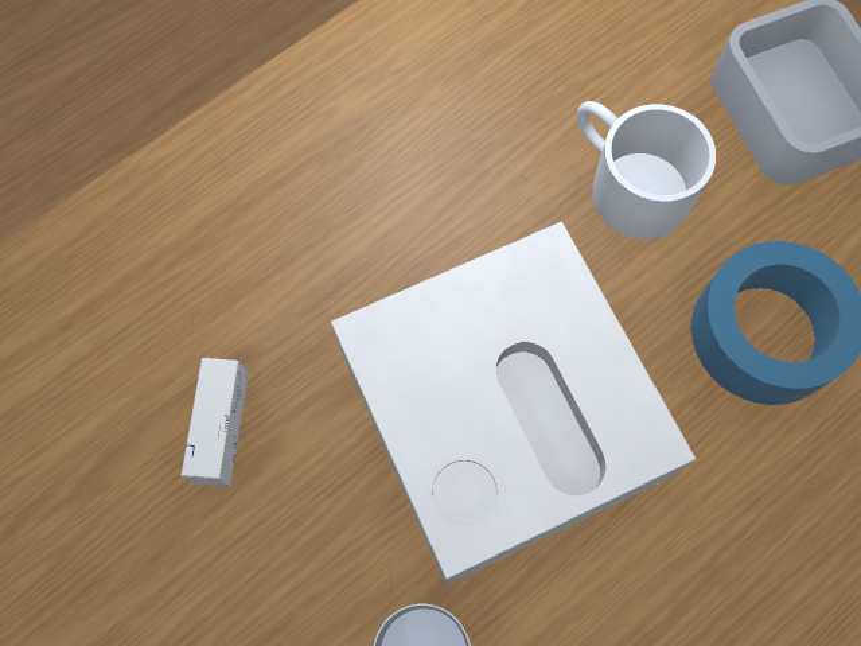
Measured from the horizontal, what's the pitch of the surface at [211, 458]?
0°.
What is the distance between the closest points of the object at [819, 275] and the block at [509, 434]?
0.067 m.
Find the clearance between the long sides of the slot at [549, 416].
0.041 m.
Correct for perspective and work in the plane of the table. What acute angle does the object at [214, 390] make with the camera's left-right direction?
85°.
